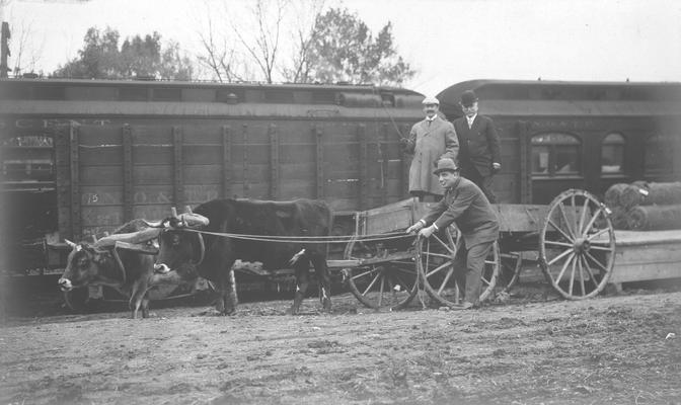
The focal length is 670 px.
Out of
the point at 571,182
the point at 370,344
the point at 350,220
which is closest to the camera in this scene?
the point at 370,344

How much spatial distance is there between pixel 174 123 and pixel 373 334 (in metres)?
7.84

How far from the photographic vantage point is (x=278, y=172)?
10719mm

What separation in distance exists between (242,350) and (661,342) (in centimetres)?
382

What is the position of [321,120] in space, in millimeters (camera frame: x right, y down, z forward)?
(-378, -1645, 13547)

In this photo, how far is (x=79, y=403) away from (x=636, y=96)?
1588 cm

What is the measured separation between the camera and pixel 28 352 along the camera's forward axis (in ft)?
19.4

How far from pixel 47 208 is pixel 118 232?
114 inches

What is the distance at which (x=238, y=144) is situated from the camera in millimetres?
10570

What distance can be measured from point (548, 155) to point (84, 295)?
402 inches

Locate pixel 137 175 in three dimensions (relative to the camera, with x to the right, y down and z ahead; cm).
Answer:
(-304, -40, 1007)

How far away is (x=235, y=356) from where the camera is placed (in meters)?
5.66

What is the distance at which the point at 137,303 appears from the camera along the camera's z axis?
9.17m

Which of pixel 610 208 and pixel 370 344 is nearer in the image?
pixel 370 344

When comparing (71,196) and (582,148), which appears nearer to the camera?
(71,196)

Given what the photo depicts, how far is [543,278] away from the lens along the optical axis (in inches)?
497

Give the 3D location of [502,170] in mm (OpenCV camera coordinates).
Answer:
(2856, -564, 11875)

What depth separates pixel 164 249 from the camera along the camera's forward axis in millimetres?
8281

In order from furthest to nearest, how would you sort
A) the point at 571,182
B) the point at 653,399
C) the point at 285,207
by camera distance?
the point at 571,182 → the point at 285,207 → the point at 653,399

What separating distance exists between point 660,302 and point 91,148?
26.2 feet

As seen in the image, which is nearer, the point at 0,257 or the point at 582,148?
the point at 0,257

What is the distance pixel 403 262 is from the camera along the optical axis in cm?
940

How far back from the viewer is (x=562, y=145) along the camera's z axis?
1527 cm
